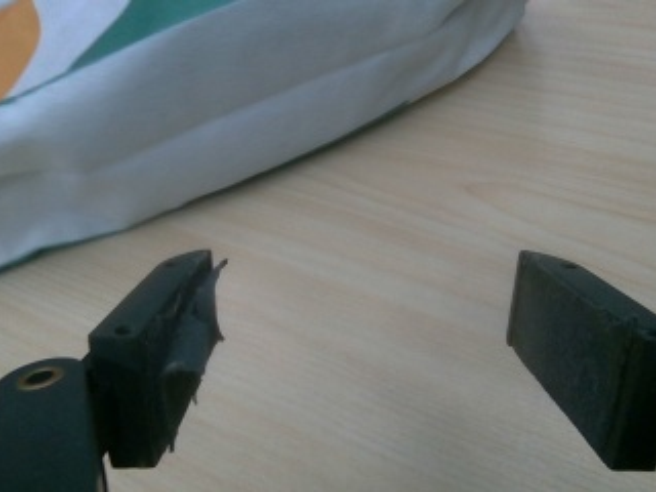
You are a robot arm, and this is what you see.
1. What's the distance from my viewpoint to the point at x=648, y=44?
A: 15.2 centimetres B: 23.2 centimetres C: 35.5 centimetres
B: 23.2 centimetres
2. What's the distance from my viewpoint to the point at x=292, y=83?
A: 10.1 centimetres B: 18.8 centimetres
B: 18.8 centimetres
3. What's the distance from my viewpoint to the point at x=618, y=142?
A: 29.7 centimetres B: 19.7 centimetres C: 13.1 centimetres D: 44.6 centimetres
B: 19.7 centimetres
4. What's the distance from my viewpoint to the point at x=298, y=324?
A: 5.7 centimetres B: 9.6 centimetres C: 16.1 centimetres
C: 16.1 centimetres
